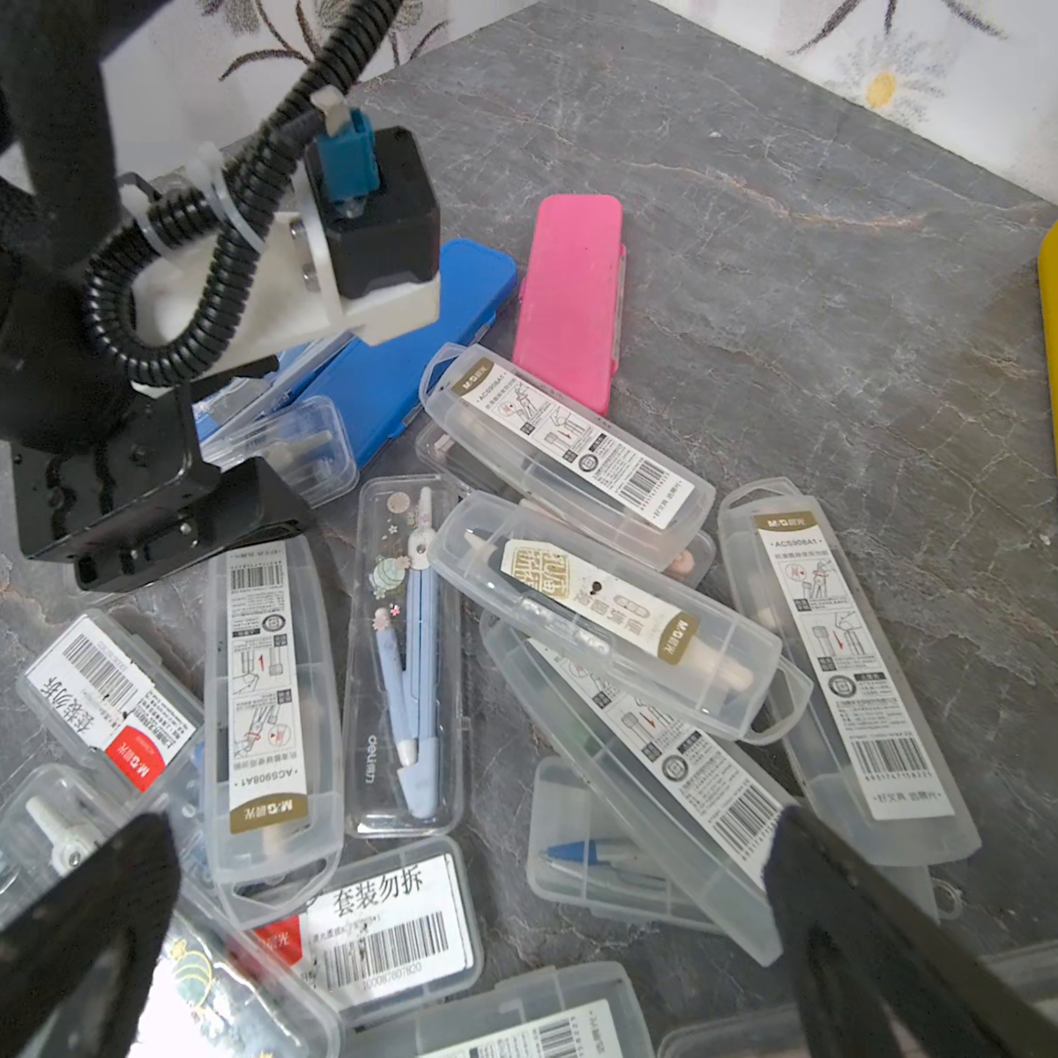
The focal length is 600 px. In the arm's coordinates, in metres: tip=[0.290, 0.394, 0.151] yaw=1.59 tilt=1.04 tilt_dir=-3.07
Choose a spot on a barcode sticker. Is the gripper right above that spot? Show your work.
Barcode sticker: at (390, 915)
Going straight down, the gripper lands at: (496, 894)
Offset right in the image ≈ -0.034 m
Offset up in the image ≈ -0.006 m
Image right, in the arm's axes = (cos(yaw), sin(yaw)) = (cos(1.59), sin(1.59)) = (-0.019, 1.000)
Image up, in the arm's axes = (-sin(yaw), cos(yaw)) = (-1.000, -0.019)
Move = offset right × image right + offset up × image up = -0.034 × (-0.019, 1.000) + (-0.006) × (-1.000, -0.019) = (0.007, -0.034) m
Target = tip + move = (0.290, 0.394) + (0.007, -0.034) = (0.297, 0.360) m
Distance to move = √(0.007² + (-0.034)²) = 0.035 m
Lined up (within 0.02 m)? 0.035 ≥ 0.02, so no
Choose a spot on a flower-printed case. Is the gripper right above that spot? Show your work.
Flower-printed case: at (403, 656)
Going straight down, the gripper lands at: (496, 894)
Offset right in the image ≈ -0.035 m
Offset up in the image ≈ 0.075 m
Image right, in the arm's axes = (cos(yaw), sin(yaw)) = (cos(1.59), sin(1.59)) = (-0.019, 1.000)
Image up, in the arm's axes = (-sin(yaw), cos(yaw)) = (-1.000, -0.019)
Move = offset right × image right + offset up × image up = -0.035 × (-0.019, 1.000) + 0.075 × (-1.000, -0.019) = (-0.074, -0.036) m
Target = tip + move = (0.290, 0.394) + (-0.074, -0.036) = (0.216, 0.358) m
Distance to move = √((-0.074)² + (-0.036)²) = 0.082 m
Lined up (within 0.02 m)? 0.082 ≥ 0.02, so no
